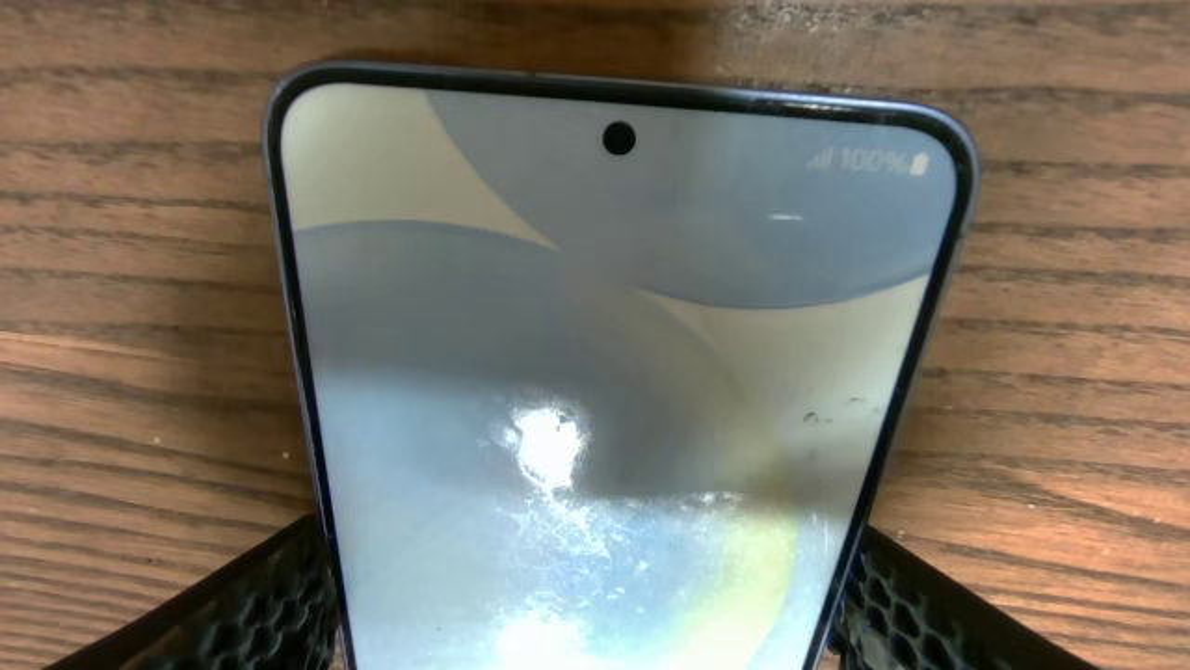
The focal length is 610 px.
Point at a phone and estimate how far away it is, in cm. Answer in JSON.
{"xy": [614, 268], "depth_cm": 7.0}
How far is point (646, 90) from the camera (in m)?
0.07
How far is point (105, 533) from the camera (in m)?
0.10
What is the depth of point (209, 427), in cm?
8.8
